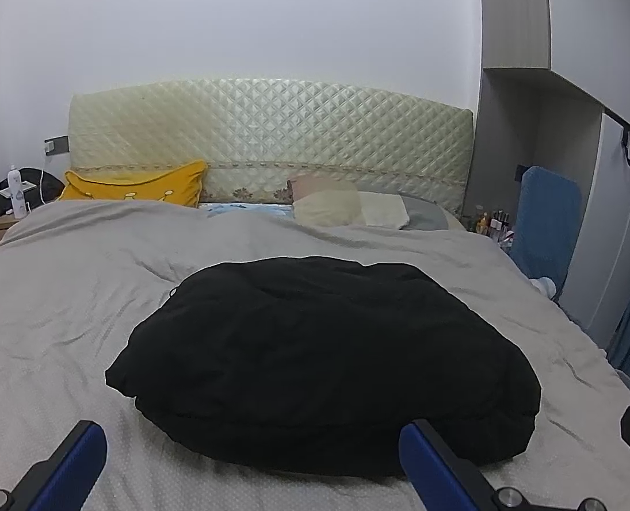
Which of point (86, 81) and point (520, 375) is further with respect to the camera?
point (86, 81)

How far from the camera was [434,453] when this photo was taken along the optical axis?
0.088 m

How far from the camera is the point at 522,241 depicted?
1.155m

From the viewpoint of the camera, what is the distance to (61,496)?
5.7 centimetres

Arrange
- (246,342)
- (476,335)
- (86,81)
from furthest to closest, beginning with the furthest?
(86,81) → (476,335) → (246,342)

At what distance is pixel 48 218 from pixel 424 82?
5.213ft

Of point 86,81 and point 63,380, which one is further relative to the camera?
point 86,81

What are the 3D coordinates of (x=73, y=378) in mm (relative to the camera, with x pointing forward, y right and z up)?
(425, -369, -179)

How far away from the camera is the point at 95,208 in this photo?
101.4 cm

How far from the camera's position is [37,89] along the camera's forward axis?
1.195 m

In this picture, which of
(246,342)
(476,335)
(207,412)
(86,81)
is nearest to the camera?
(207,412)

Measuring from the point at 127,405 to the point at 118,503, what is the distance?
15.6 cm

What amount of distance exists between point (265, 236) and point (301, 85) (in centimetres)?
74.2

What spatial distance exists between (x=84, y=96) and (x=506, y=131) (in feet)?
6.150

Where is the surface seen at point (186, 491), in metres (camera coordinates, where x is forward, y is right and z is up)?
(0.305, -0.134, -0.256)

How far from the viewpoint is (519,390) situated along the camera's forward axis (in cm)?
39.4

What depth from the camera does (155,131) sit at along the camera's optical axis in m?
1.298

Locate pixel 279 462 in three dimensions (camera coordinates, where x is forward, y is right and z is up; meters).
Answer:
(0.324, -0.032, -0.216)

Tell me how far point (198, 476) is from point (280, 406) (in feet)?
0.448

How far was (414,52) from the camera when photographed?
1344 mm

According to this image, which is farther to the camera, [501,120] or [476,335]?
[501,120]

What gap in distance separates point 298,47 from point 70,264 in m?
1.197

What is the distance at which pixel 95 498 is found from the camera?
262 millimetres
